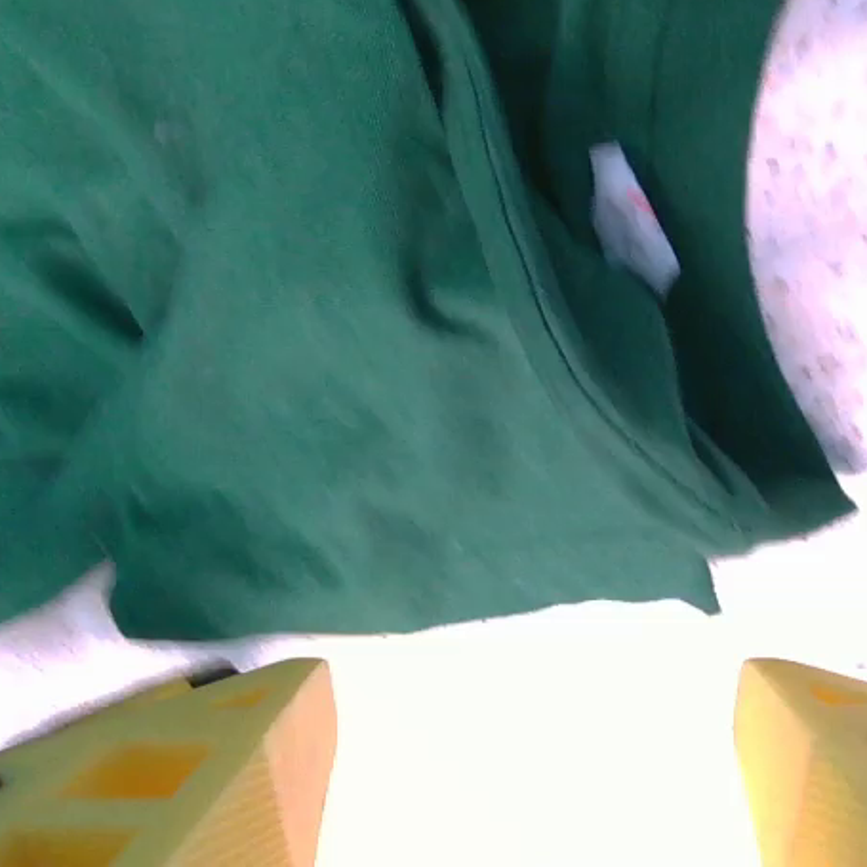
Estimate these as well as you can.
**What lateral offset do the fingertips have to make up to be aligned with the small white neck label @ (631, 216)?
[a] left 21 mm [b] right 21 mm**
[b] right 21 mm

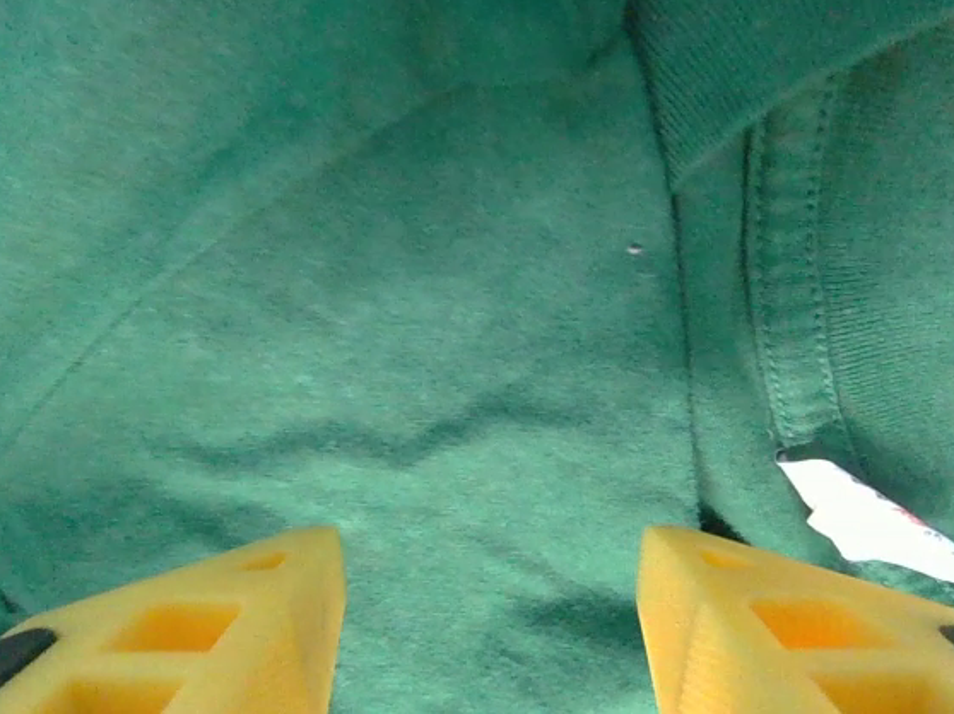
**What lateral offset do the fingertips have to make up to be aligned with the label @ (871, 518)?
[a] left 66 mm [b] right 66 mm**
[b] right 66 mm

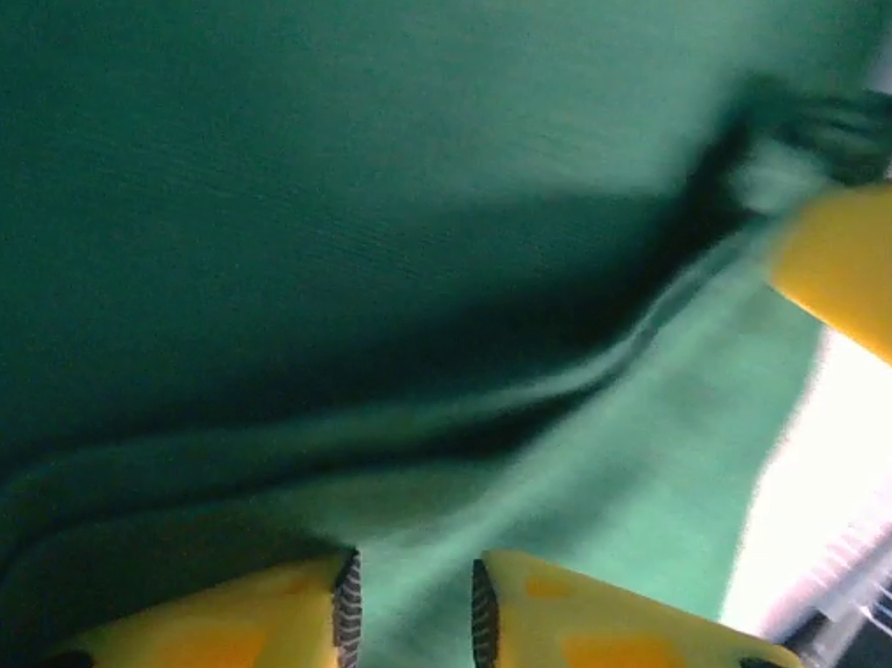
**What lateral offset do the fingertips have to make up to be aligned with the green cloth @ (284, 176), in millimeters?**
Left 13 mm.

